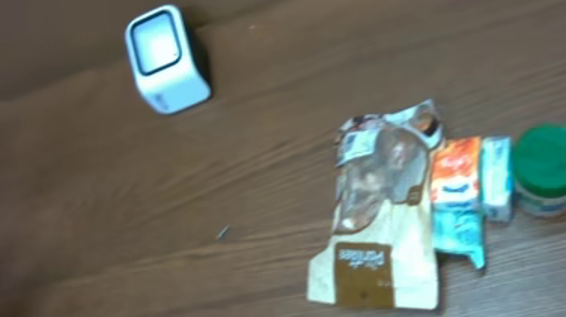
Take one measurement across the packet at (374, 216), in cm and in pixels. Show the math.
Real size ≈ 22.0 cm
Edges: (372, 307), (377, 115)
Size in pixels = √((377 - 372)² + (307 - 115)²) = 192 px
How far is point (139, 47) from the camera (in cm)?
68.8
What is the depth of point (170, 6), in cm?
68.2
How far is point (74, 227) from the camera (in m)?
0.711
